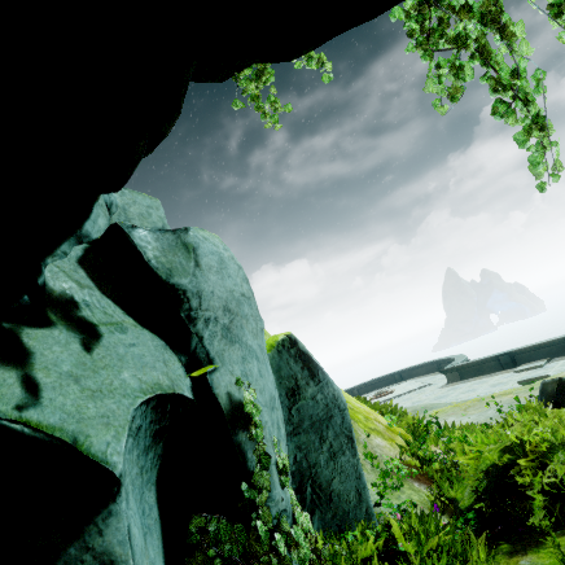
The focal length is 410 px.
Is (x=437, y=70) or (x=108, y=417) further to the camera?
(x=437, y=70)

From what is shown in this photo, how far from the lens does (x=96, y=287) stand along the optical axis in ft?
13.6

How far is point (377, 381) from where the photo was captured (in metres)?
35.2

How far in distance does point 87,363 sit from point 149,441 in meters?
0.88

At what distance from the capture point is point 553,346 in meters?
20.9

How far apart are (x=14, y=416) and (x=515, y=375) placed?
72.5ft

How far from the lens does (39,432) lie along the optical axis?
8.49ft

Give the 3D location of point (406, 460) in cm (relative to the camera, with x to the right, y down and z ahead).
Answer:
(210, 305, 727)

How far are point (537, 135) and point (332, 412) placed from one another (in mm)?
4097

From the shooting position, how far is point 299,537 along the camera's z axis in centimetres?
416

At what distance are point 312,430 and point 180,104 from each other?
172 inches

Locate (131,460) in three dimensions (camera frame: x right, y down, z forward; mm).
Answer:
(-1209, 1413, 3275)

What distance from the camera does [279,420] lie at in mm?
5035

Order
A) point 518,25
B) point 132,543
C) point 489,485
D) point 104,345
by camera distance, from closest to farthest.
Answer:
point 132,543, point 104,345, point 518,25, point 489,485

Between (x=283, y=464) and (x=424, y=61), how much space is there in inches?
190

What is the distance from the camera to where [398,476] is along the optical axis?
6862 mm

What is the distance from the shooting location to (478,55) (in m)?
4.51

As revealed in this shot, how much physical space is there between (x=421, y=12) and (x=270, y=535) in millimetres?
5697

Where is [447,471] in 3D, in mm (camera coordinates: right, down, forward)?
(2680, 3081, 6965)

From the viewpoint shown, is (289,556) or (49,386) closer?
(49,386)

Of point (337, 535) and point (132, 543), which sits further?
point (337, 535)

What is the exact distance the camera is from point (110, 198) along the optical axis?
5.18 m

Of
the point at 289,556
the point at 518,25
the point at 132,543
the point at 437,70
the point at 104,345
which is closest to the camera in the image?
the point at 132,543
